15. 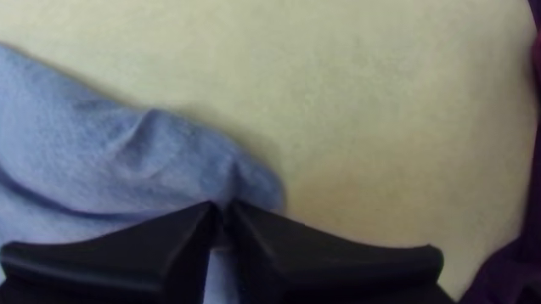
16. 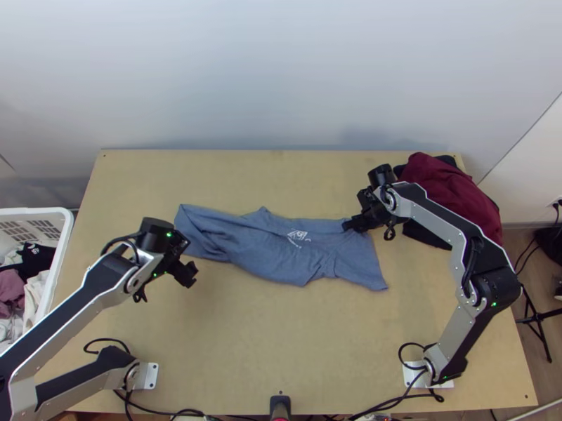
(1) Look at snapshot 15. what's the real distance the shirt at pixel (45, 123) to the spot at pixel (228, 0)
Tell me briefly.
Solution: That's roughly 10.2 cm.
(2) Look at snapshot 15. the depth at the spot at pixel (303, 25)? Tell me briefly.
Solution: The spot at pixel (303, 25) sits about 11.7 cm away.
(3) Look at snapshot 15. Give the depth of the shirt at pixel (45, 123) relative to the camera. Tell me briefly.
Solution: That's 10.5 cm.
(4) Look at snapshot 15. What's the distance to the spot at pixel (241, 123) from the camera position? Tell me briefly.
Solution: I'd estimate 11.6 cm.
